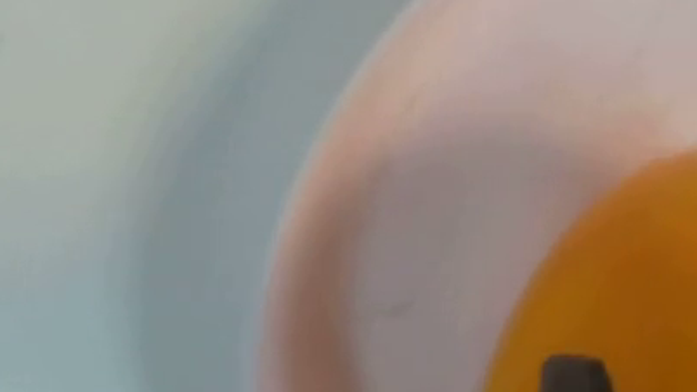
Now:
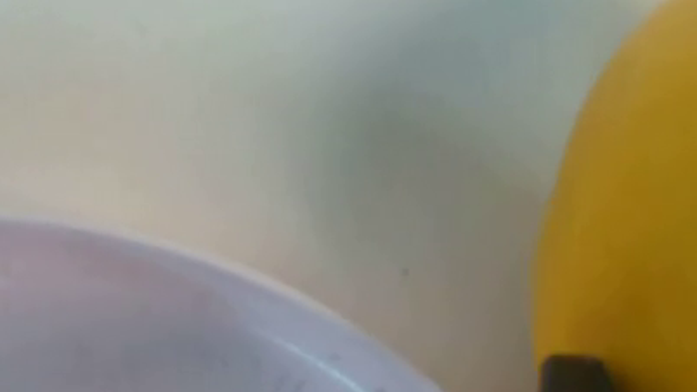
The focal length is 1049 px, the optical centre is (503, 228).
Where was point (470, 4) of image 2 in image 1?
out of view
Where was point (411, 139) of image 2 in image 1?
out of view
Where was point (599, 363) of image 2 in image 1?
on the gripper
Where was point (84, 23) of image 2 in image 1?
out of view
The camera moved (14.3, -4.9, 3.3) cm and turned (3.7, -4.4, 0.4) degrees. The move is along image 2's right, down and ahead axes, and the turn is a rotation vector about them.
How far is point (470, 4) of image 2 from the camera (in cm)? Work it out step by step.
Match in image 1: out of view, so can't triangulate
Estimated depth: about 16.1 cm
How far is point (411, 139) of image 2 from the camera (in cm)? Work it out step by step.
Match in image 1: out of view, so can't triangulate
Estimated depth: about 16.3 cm
